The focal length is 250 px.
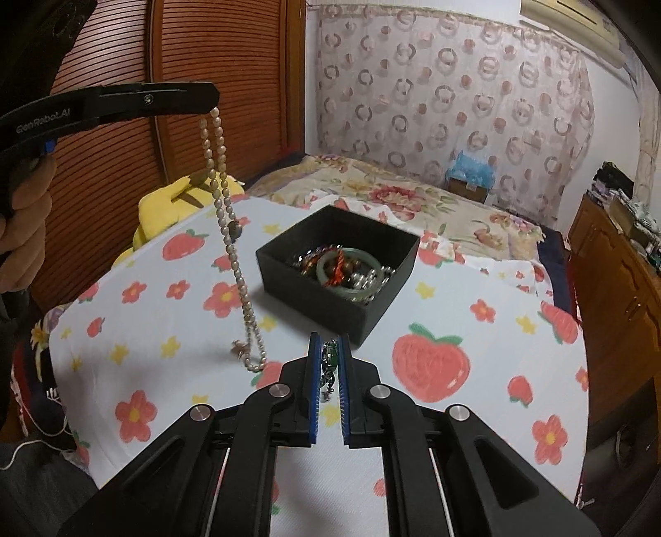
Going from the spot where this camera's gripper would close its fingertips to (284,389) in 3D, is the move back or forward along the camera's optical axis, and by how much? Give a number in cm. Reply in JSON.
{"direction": "back", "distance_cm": 5.1}

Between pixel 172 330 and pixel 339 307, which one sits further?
pixel 172 330

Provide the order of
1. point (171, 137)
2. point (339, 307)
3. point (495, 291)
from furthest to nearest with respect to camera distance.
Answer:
point (171, 137) > point (495, 291) > point (339, 307)

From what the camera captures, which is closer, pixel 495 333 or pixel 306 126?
pixel 495 333

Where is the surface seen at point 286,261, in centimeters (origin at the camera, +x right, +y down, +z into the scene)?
(-4.9, -2.0, 29.1)

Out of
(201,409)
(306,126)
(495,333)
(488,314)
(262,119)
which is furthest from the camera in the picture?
(306,126)

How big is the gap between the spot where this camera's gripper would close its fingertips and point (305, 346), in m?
0.108

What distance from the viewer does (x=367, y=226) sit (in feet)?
0.975

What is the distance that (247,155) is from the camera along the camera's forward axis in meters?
1.065

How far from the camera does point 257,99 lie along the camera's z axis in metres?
0.947

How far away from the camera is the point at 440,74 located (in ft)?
4.181

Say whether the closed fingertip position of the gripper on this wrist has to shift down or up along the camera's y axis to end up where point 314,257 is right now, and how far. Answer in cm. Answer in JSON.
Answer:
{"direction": "up", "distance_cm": 6.0}

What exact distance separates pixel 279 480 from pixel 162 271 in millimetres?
310

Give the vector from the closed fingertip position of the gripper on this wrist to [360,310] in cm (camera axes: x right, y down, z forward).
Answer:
(2.4, -1.2, 6.7)

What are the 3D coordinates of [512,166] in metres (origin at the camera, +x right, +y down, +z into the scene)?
(1.377, -0.844, 1.400)

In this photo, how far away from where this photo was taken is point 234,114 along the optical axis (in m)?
0.889

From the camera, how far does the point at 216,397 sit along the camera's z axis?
0.189 meters

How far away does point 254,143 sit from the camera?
3.524 feet

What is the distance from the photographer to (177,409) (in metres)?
0.174

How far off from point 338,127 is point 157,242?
6.778 feet

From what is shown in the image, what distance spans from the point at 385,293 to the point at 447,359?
0.296 ft

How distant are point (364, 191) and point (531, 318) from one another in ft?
3.407

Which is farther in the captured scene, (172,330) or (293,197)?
(293,197)

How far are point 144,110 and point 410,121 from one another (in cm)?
206.8

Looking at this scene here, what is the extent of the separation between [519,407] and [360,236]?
266 mm

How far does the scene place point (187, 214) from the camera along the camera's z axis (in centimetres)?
61.7

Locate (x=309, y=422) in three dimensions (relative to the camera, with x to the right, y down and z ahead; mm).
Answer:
(-6, 44, 69)
